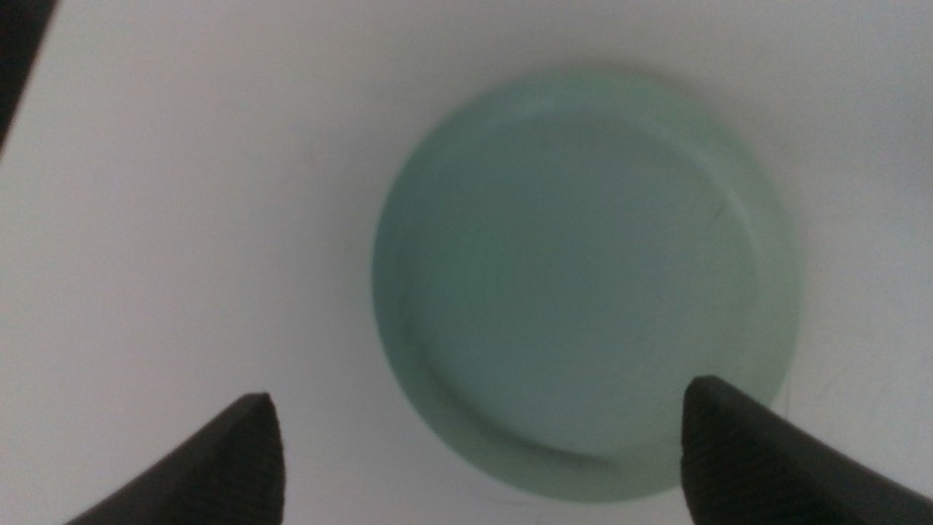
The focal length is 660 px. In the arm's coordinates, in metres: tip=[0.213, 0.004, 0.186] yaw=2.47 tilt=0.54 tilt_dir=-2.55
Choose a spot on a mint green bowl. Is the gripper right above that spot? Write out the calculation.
Mint green bowl: at (588, 274)
Spot straight below the gripper: (412, 394)
Error right in the picture ~ 0.079 m
Error up in the picture ~ 0.050 m
Picture right, in the arm's axes = (cos(yaw), sin(yaw)) = (cos(2.47), sin(2.47)) = (-0.783, 0.622)
Picture up, in the arm's axes = (-sin(yaw), cos(yaw)) = (-0.622, -0.783)
Move = error right * picture right + error up * picture up = 0.079 * (-0.783, 0.622) + 0.050 * (-0.622, -0.783) = (-0.093, 0.010) m
Goal = tip + move = (0.213, 0.004) + (-0.093, 0.010) = (0.120, 0.014) m
Length of the move = sqrt((-0.093)**2 + 0.010**2) = 0.094 m
Lined up (within 0.02 m)? 0.094 >= 0.02, so no
